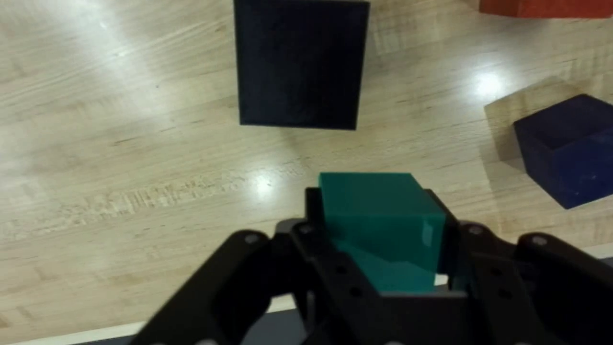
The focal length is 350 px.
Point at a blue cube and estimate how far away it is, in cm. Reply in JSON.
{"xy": [570, 148], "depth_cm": 21.4}
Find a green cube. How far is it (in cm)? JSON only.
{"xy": [383, 229], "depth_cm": 13.3}
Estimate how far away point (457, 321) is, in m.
0.086
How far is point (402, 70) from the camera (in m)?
0.252
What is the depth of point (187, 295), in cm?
9.0
